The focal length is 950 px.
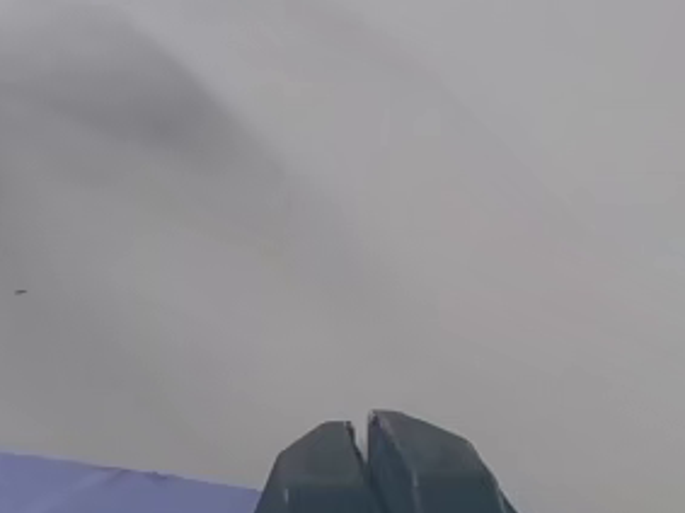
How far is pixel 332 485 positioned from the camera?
7.6cm

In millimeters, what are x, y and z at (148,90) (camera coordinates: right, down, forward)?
(-32, -27, 159)

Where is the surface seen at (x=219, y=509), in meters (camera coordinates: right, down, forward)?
(-0.014, 0.028, 0.103)

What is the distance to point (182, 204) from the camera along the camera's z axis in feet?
0.459

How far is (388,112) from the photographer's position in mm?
149

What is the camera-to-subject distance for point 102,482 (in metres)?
0.107

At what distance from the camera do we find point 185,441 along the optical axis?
11.0 centimetres

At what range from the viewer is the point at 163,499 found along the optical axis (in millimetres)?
104

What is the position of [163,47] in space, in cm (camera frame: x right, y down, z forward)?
(-3.1, -3.6, 16.6)

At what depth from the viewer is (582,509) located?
10.0cm

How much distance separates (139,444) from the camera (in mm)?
111

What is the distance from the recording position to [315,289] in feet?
0.414
